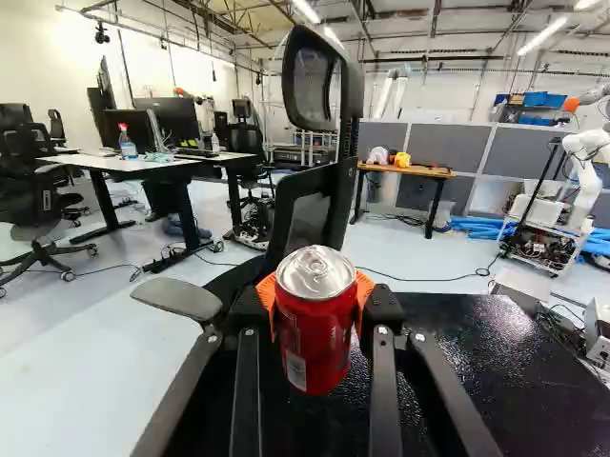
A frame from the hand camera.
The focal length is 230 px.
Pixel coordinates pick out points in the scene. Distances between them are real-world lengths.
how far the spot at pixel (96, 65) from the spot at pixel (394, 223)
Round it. 687 cm
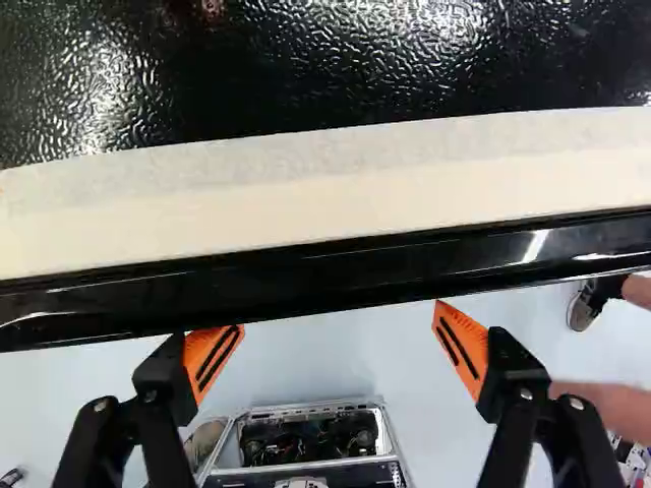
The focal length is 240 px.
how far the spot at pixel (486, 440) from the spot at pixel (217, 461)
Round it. 104 cm
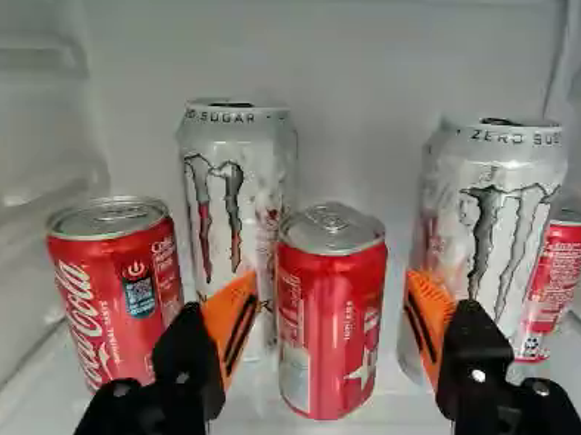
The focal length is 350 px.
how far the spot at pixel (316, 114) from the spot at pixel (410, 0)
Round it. 11 cm
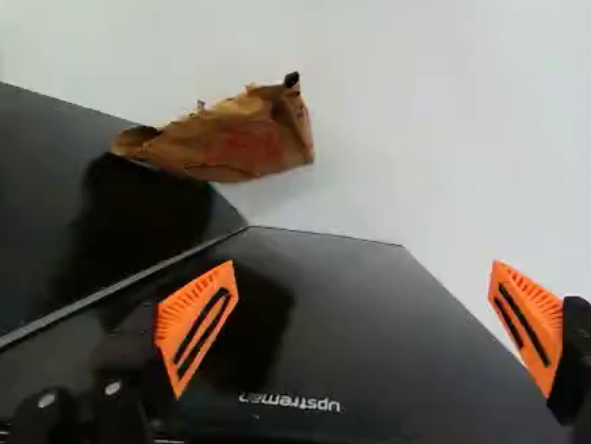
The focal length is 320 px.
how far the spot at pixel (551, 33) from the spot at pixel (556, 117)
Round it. 26 cm
